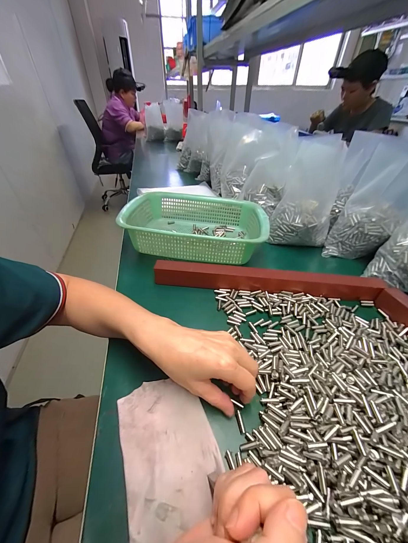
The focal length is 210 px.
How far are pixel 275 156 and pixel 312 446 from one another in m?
0.521

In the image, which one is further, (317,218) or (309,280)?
(317,218)

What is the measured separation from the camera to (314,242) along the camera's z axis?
50.4 cm

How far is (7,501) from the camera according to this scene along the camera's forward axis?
26.0 centimetres

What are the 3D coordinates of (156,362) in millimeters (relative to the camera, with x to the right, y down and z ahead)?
(-50, 95, 225)

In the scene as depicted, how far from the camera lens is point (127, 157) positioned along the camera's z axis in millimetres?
2219

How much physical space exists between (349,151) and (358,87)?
0.963 metres

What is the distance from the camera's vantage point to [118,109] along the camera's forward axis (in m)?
1.953

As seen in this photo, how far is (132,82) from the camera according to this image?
188.7cm

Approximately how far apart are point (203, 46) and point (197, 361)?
1.603 m

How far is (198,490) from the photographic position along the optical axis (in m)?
0.189

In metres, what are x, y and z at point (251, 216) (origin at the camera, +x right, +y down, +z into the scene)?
(0.122, -0.141, 0.550)

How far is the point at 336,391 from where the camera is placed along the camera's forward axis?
0.246 meters

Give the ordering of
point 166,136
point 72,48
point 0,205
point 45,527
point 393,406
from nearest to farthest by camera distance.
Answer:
point 393,406, point 45,527, point 0,205, point 166,136, point 72,48

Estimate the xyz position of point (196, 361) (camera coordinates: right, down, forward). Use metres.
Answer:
(-0.008, 0.088, 0.210)

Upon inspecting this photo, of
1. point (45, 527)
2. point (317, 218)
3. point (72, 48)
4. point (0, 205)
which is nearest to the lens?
point (45, 527)

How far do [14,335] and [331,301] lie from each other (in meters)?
0.468

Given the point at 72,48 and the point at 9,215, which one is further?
the point at 72,48

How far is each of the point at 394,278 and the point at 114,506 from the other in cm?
50.6

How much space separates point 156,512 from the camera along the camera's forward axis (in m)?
0.176

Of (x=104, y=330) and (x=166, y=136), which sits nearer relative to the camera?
(x=104, y=330)

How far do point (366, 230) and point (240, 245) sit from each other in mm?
267

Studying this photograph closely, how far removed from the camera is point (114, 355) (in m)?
0.283
